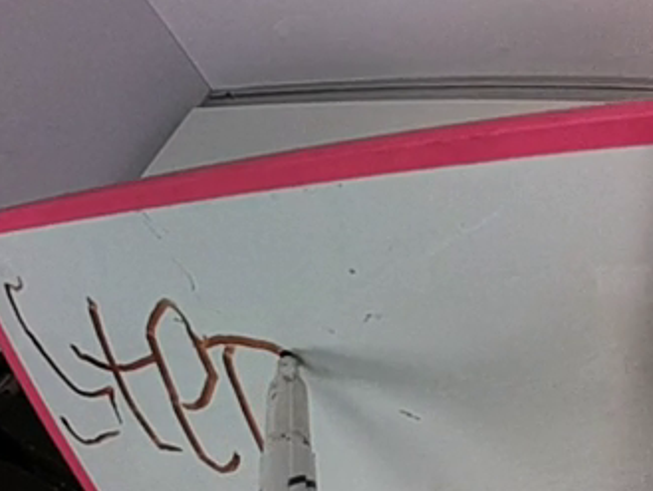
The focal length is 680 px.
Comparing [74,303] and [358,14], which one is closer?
[74,303]

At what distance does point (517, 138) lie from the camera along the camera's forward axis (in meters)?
0.10

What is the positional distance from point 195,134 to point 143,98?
0.08m

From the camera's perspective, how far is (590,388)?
11.9cm

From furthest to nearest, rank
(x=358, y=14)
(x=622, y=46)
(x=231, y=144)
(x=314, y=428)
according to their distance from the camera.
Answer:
(x=231, y=144), (x=358, y=14), (x=622, y=46), (x=314, y=428)

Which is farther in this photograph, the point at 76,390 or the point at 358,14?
the point at 358,14

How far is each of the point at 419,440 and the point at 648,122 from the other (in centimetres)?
8.3

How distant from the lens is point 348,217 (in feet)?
0.40

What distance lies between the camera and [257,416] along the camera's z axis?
16.3 cm

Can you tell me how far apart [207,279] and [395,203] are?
5.0cm

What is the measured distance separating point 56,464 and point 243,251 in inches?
5.98

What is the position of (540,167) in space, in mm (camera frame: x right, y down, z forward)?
(33, -12, 103)

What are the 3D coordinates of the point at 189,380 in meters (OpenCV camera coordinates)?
(-0.034, 0.034, 0.167)

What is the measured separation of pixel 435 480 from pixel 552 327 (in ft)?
0.17

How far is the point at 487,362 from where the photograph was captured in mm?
126

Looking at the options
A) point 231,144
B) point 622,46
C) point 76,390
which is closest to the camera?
point 76,390

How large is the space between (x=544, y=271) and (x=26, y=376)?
0.17 meters

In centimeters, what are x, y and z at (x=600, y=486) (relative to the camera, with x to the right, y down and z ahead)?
(5.8, 4.9, 12.9)

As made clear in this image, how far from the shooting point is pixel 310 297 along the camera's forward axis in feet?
0.45

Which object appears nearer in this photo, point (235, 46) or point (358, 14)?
point (358, 14)

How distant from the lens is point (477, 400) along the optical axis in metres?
0.13

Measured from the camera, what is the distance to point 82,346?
181 millimetres

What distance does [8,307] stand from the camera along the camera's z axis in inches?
7.42
